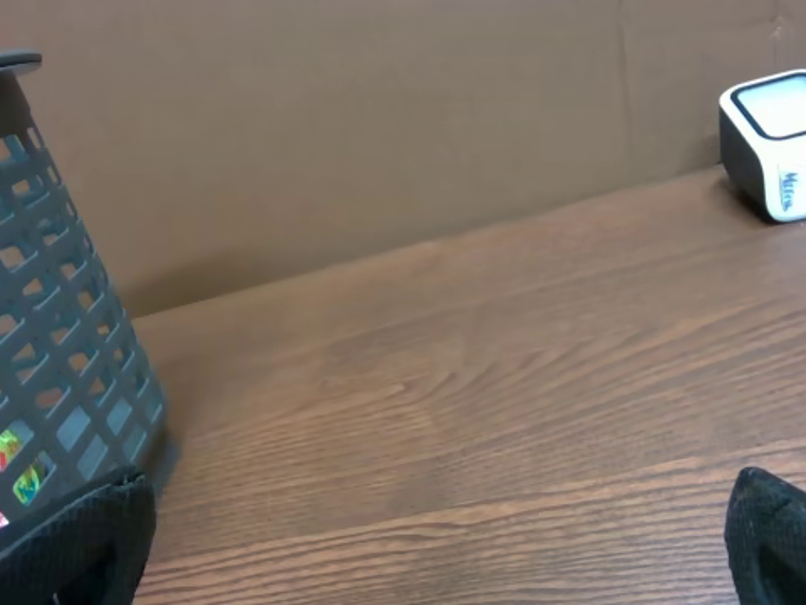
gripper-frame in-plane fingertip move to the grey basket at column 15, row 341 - Left by 8.3 inches / down by 2.5 inches.
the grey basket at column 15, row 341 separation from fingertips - 10.8 inches.
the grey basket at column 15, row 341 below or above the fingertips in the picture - Above.
